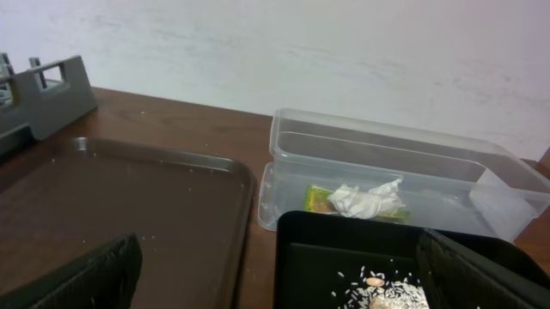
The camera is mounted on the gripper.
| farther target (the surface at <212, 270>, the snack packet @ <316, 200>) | snack packet @ <316, 200> |
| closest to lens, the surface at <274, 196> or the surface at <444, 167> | surface at <274, 196> |
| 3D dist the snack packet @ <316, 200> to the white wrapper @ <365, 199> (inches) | 2.1 |
